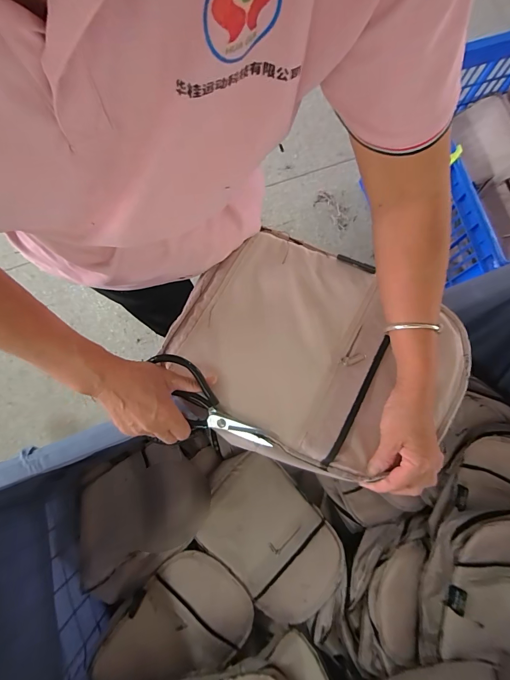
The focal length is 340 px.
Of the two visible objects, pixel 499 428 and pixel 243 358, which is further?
pixel 499 428

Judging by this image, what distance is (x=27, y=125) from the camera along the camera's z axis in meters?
0.193

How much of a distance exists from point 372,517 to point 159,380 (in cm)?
77.4

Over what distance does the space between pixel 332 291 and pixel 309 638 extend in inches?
33.22

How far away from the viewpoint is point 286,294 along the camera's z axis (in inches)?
18.91

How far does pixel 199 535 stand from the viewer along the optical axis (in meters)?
0.856

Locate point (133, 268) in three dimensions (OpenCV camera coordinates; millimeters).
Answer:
(-146, -85, 402)

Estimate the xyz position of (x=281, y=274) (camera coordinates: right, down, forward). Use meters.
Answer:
(0.039, -0.095, 0.489)

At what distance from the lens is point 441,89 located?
23.6cm

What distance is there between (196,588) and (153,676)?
191 millimetres

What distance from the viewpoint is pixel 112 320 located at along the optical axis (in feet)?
3.939

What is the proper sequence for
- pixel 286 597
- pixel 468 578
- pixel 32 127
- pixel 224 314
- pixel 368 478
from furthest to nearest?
pixel 286 597 > pixel 468 578 > pixel 224 314 > pixel 368 478 > pixel 32 127

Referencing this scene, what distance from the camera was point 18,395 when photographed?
1.186 metres

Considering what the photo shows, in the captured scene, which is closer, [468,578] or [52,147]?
[52,147]

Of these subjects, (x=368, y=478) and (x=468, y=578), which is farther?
(x=468, y=578)

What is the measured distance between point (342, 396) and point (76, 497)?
0.855 m

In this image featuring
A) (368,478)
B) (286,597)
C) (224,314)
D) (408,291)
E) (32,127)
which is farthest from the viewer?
(286,597)

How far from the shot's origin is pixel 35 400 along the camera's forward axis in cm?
116.3

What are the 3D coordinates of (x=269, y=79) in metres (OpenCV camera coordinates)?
(0.009, -0.163, 0.211)

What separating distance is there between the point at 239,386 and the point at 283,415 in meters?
0.068

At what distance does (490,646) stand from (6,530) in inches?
41.70

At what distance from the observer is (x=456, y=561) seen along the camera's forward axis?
0.720 m

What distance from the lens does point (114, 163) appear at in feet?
0.765
